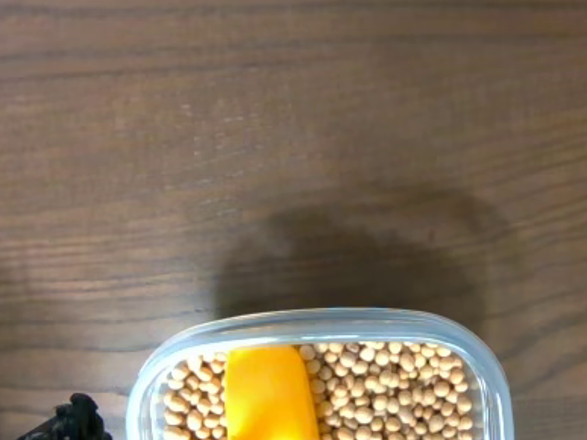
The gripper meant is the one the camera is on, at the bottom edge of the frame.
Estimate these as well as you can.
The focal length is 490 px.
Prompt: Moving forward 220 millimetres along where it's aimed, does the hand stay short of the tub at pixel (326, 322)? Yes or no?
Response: No.

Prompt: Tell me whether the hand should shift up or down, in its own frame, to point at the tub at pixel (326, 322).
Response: down

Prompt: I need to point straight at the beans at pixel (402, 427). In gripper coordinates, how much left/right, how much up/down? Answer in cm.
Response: right: 3.0, down: 9.5

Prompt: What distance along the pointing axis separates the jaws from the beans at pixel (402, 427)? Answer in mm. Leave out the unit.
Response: 99

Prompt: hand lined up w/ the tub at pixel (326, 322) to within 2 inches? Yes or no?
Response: Yes.

